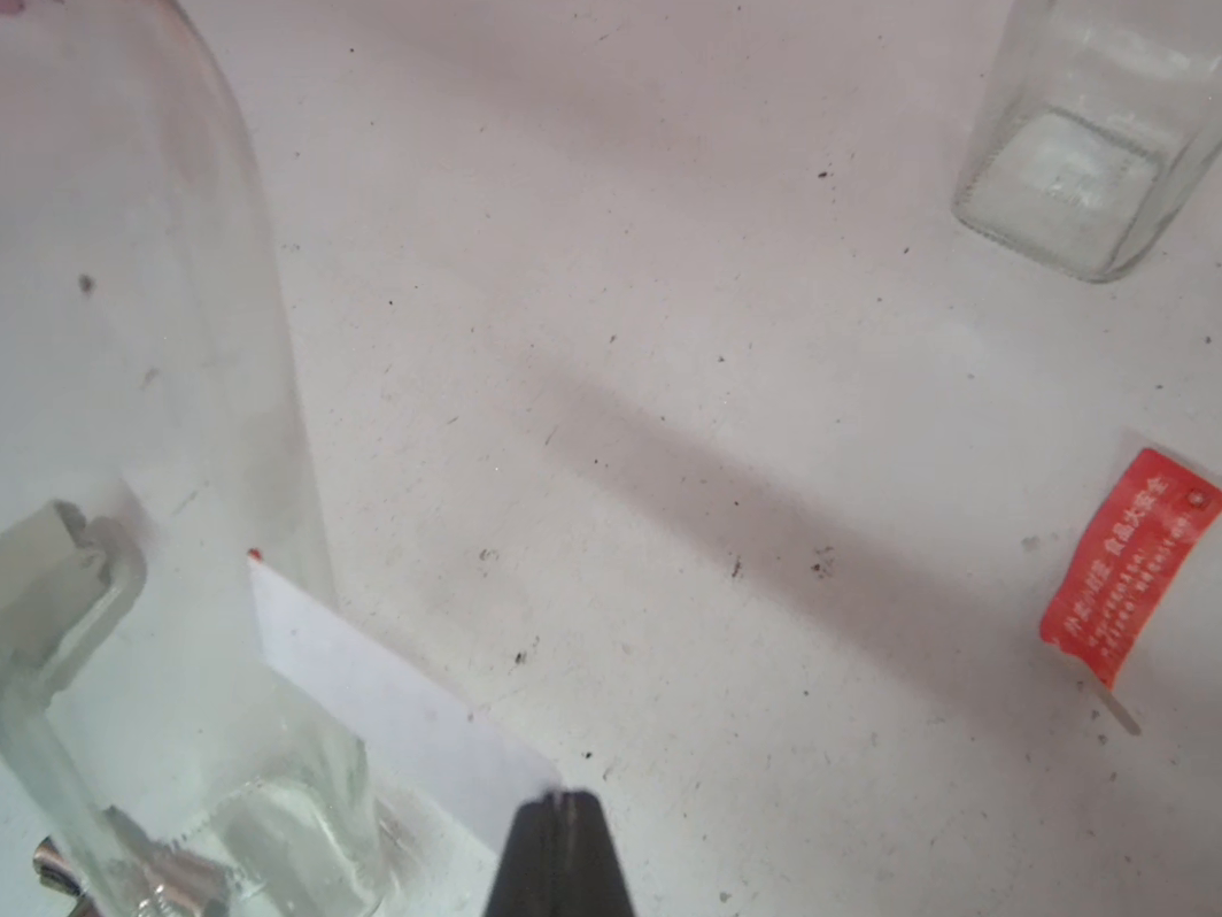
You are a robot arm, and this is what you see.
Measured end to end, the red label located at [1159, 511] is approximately 5.4 centimetres.
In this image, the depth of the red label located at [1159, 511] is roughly 19.8 centimetres.
